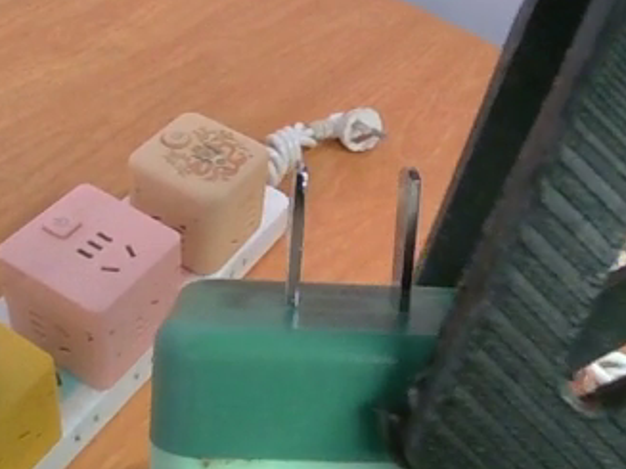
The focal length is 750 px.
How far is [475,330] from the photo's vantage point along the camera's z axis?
0.220ft

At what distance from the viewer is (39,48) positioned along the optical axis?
57.8 cm

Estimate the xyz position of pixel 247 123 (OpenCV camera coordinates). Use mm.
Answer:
(-48, -82, 556)

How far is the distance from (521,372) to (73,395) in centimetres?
31.1

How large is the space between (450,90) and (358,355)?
0.59 m

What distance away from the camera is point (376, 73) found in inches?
24.99

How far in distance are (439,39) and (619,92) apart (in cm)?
65.8

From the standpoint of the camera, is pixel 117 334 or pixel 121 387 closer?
pixel 117 334

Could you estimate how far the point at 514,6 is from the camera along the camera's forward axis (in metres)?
0.73

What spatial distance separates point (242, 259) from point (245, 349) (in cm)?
35.6

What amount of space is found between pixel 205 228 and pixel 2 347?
0.12 meters

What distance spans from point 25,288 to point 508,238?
0.960 ft

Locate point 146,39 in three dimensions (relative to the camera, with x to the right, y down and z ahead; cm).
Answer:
(-13.5, -15.8, 61.3)

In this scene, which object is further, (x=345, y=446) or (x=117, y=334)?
(x=117, y=334)

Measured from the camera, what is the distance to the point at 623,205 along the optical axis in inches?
2.54

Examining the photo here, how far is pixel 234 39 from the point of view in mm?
634

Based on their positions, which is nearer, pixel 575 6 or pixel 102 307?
pixel 575 6

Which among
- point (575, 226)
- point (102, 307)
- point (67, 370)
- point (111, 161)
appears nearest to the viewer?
point (575, 226)

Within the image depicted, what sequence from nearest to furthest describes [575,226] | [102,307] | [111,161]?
1. [575,226]
2. [102,307]
3. [111,161]

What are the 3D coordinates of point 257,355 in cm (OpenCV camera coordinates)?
(-0.5, 1.2, 7.4)

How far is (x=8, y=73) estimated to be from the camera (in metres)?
0.55

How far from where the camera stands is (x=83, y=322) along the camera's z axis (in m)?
0.32

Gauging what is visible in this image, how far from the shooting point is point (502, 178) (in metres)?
0.12
